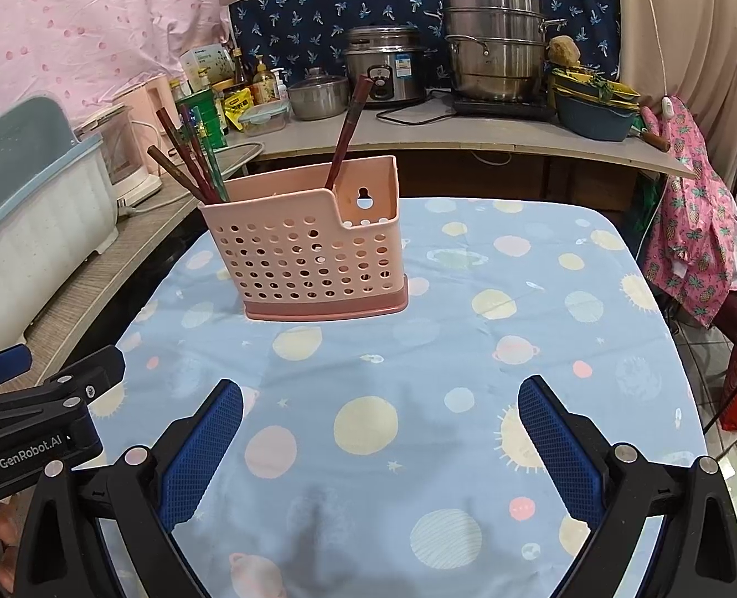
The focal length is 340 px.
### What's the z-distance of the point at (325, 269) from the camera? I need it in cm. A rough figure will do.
About 32 centimetres from the camera.

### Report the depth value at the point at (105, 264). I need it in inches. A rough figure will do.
Roughly 16 inches from the viewpoint.

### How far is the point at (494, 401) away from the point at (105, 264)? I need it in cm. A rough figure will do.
That's roughly 55 centimetres.

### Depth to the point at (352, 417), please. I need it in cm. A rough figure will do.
27 centimetres or so.

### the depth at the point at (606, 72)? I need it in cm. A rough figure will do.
72 centimetres or so.

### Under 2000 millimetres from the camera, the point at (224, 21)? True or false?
True.

